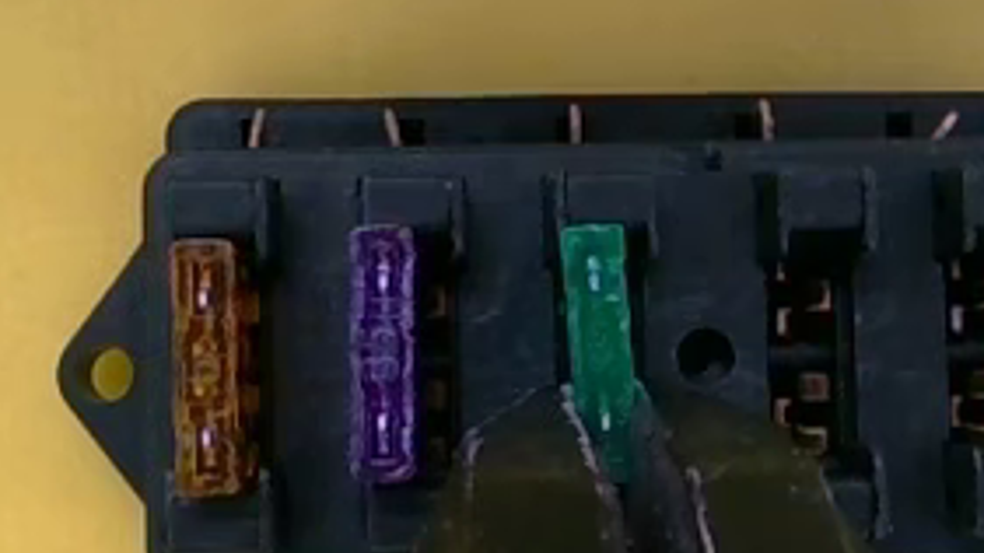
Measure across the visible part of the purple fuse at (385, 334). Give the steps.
Physical size ≈ 2.1 cm
Opposite edges: (385, 225), (385, 484)
Size in the image = 484 - 225 = 259 px
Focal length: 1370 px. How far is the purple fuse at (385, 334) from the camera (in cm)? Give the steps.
Distance = focal length * physical size / size in the image = 1370 * 2.1 / 259 = 11.1 cm
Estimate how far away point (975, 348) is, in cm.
12.3
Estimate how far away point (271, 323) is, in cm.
11.8
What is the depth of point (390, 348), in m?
0.113
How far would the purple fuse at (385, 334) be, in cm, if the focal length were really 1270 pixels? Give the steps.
Distance = focal length * physical size / size in the image = 1270 * 2.1 / 259 = 10.3 cm
